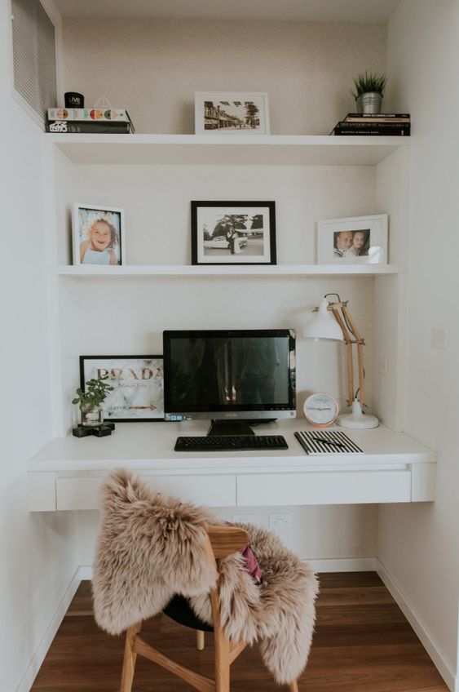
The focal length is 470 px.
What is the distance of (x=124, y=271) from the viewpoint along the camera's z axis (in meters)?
2.00

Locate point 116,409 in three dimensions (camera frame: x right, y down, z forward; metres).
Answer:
(-0.54, 0.30, 2.27)

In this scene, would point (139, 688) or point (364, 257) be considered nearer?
point (139, 688)

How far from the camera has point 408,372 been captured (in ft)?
6.63

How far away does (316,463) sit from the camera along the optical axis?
1.78m

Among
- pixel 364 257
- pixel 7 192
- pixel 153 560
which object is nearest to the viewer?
pixel 153 560

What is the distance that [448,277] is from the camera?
1.67 metres

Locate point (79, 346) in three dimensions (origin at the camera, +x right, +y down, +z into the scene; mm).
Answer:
(-719, 2, 2256)

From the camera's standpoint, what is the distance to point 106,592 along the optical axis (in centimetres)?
129

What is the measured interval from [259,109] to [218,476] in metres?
1.59

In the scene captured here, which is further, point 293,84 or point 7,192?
point 293,84

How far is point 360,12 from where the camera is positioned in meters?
2.13

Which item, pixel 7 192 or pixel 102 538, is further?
pixel 7 192

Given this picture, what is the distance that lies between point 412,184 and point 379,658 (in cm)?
190

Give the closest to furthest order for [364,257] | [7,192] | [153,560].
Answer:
[153,560], [7,192], [364,257]

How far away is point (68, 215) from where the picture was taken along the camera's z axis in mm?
2115

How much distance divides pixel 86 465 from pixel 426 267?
1503 millimetres

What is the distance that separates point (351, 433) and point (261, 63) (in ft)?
5.79

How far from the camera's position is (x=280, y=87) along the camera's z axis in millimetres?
2229

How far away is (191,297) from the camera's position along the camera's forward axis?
2273 millimetres

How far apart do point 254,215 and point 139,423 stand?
113cm

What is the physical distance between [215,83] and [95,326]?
4.19ft

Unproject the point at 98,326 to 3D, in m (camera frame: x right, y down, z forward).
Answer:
(-0.63, -0.09, 2.27)
